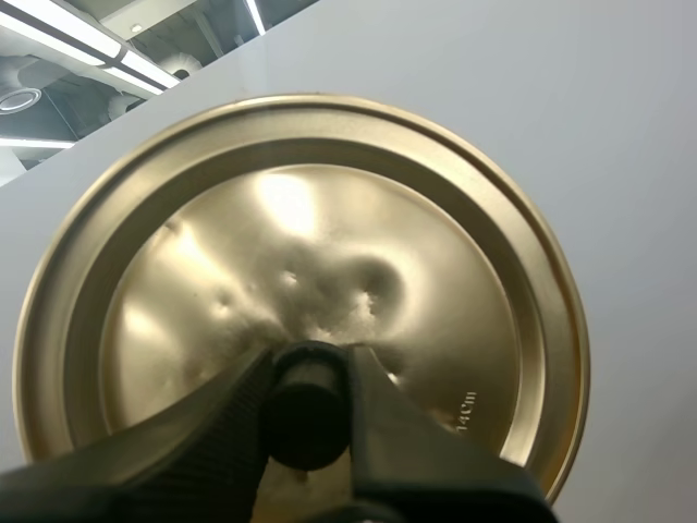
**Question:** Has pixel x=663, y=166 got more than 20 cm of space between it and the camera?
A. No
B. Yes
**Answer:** B

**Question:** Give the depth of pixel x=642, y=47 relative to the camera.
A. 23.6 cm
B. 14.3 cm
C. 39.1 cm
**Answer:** C

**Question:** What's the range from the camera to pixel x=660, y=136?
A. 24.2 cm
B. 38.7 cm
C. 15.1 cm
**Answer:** B

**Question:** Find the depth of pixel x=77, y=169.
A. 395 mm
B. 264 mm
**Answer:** A

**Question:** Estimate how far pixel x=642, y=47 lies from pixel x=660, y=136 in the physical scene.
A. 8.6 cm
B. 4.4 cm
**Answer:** A

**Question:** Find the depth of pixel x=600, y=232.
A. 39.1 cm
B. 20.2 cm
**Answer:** A

